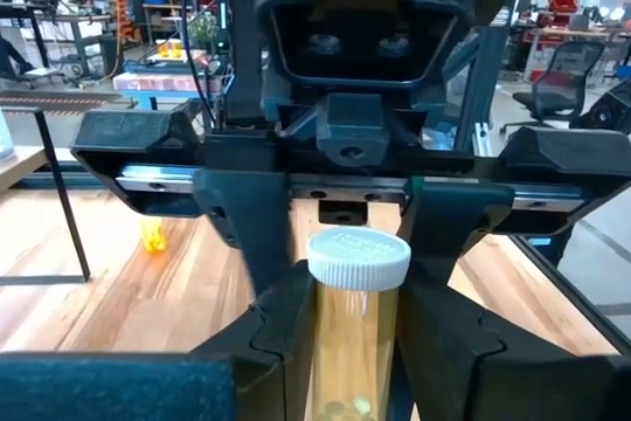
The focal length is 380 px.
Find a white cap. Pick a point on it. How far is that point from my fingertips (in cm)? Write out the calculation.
Where the fingertips would meet: at (361, 280), depth ≈ 11.0 cm
White cap: at (359, 256), depth ≈ 9.2 cm
Forward = object depth - fingertip depth = 9.2 - 11.0 = -1.8 cm
Right of the fingertips ≈ -0.2 cm
Down from the fingertips ≈ -0.9 cm
Straight-line distance = √(forward² + right² + down²) = √((-1.8)² + (-0.2)² + (-0.9)²) = 2.0 cm
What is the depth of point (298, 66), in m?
0.122
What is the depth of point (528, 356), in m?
0.058
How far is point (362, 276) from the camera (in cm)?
8.9
